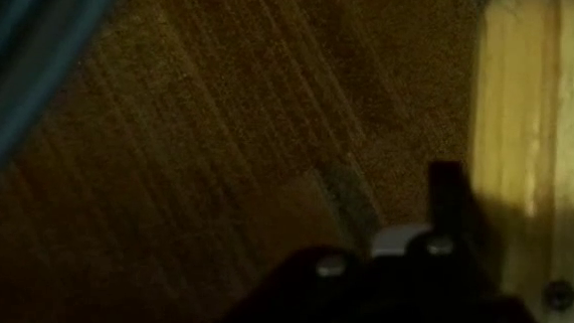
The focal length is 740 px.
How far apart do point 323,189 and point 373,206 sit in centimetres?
7.3

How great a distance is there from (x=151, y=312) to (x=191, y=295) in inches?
2.33

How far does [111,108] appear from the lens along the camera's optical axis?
1.042m

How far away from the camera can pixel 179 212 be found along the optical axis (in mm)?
1042

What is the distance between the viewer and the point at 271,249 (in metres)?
1.031

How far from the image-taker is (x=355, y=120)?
1005 millimetres

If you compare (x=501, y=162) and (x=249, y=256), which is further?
(x=249, y=256)

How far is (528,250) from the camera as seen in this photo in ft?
0.456

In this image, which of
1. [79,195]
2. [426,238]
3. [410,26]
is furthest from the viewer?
[79,195]

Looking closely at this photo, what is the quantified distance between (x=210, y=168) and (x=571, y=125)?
91.3 centimetres

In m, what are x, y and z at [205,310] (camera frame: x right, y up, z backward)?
(-0.107, -0.203, -1.048)

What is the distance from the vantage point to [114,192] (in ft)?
3.443

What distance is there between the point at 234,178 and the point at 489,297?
931 mm

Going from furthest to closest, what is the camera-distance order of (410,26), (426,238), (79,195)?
(79,195), (410,26), (426,238)

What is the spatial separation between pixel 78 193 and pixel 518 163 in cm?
97.2

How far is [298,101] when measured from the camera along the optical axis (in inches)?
39.88

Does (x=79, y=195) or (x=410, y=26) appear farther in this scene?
(x=79, y=195)

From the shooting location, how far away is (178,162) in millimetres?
1037

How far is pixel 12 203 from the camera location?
1065 mm

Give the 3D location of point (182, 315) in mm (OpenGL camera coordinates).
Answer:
(-138, -209, -1052)

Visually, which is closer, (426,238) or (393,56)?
(426,238)

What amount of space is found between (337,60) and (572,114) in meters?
0.879

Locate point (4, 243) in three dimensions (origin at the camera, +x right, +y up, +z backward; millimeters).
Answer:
(-373, -108, -1070)
